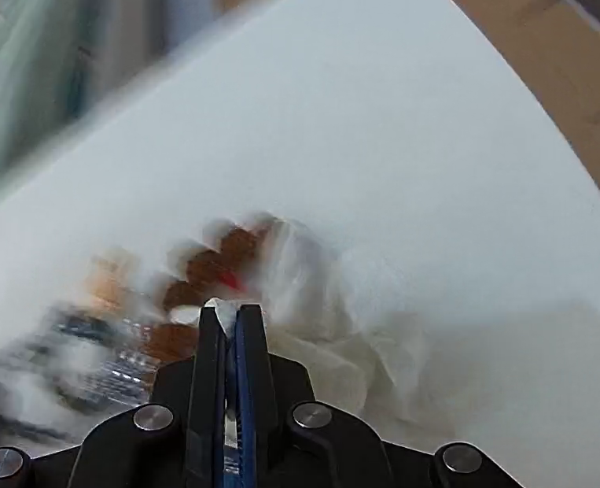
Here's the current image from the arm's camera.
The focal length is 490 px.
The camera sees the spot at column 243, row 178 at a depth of 23.5cm.
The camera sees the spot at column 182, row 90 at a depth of 29.4cm.
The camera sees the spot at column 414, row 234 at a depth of 17.9cm.
